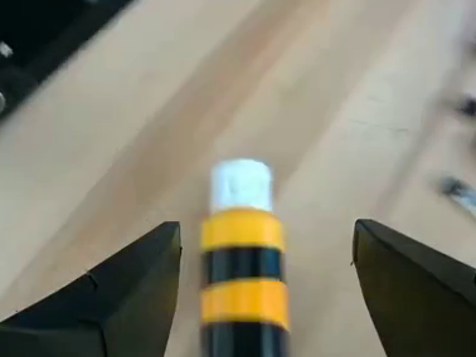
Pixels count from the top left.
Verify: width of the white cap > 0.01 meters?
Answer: Yes
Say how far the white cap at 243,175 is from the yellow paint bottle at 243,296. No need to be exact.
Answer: Approx. 0.05 meters
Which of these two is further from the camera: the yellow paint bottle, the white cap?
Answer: The white cap
